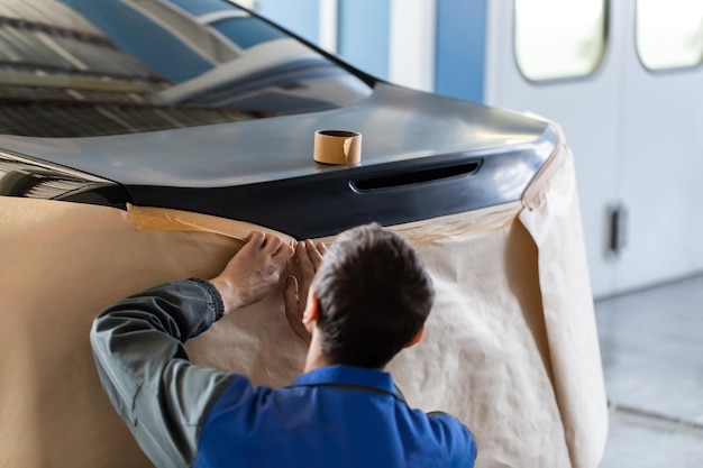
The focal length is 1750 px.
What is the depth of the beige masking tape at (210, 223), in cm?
292.5
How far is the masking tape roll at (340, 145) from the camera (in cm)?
316.3
